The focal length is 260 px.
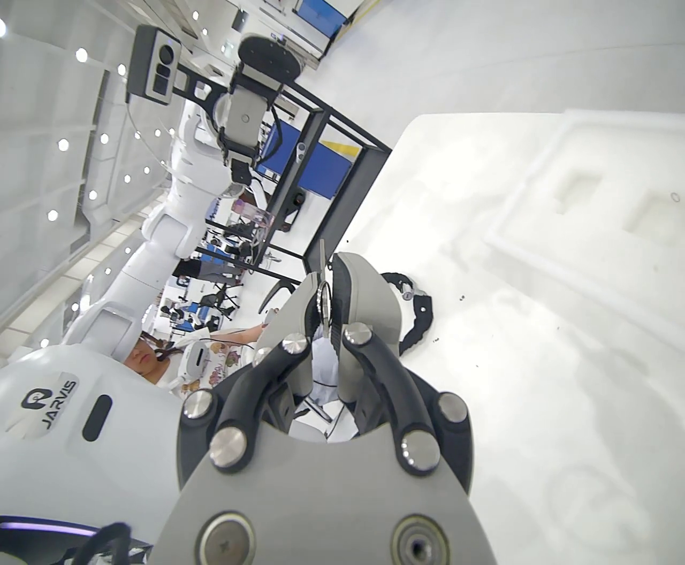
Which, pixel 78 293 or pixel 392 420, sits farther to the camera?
pixel 78 293

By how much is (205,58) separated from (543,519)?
23.261 ft

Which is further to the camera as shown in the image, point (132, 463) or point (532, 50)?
point (532, 50)

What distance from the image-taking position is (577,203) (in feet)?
0.92

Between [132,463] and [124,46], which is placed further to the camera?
[124,46]

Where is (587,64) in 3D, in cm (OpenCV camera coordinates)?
(99.0, -80.0, 86.7)

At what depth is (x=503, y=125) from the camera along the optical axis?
43.6 cm

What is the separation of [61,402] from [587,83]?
167.9cm

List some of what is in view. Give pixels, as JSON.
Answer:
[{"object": "key", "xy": [321, 255]}]

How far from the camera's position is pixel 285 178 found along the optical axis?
1.31m

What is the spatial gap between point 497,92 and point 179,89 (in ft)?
5.05

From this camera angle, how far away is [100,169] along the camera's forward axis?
3614mm

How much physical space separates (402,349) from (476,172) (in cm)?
35.1

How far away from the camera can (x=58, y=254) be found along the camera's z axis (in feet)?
11.08

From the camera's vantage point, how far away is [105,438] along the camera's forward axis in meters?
0.32

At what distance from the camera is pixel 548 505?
0.770 ft

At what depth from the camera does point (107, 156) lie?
11.884 ft

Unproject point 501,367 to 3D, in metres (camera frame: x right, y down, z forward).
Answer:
(0.221, 0.129, 0.327)
